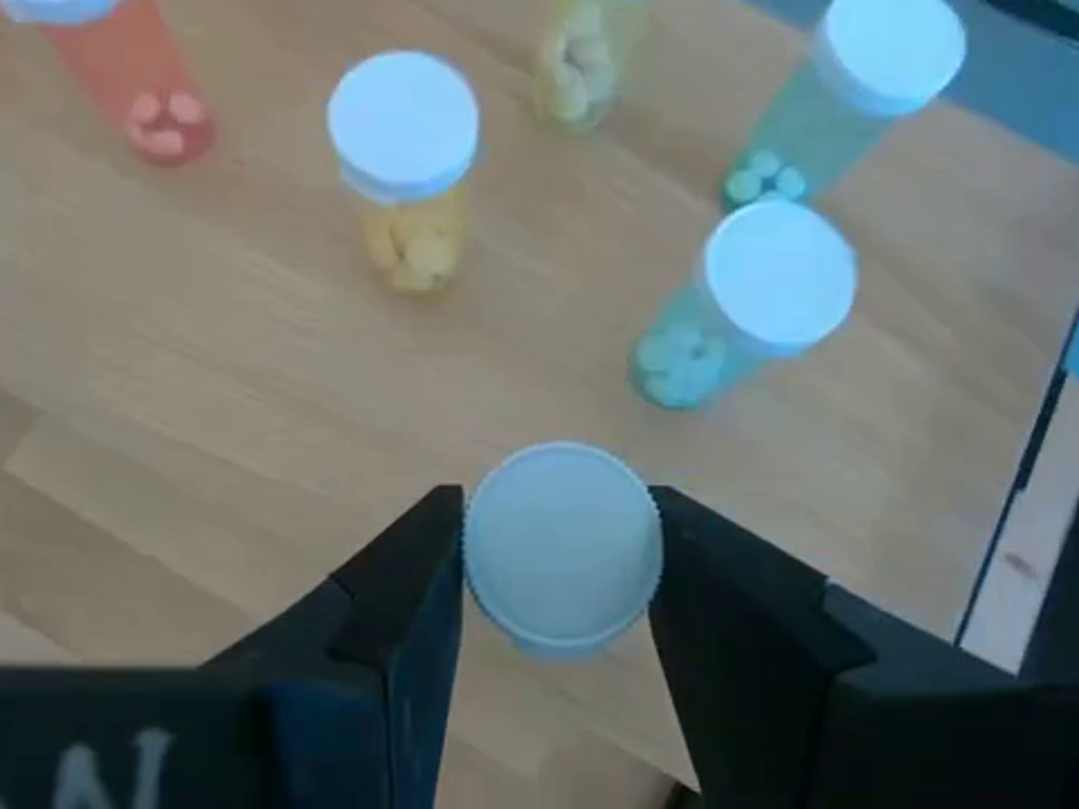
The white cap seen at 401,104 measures 2.6 cm across.
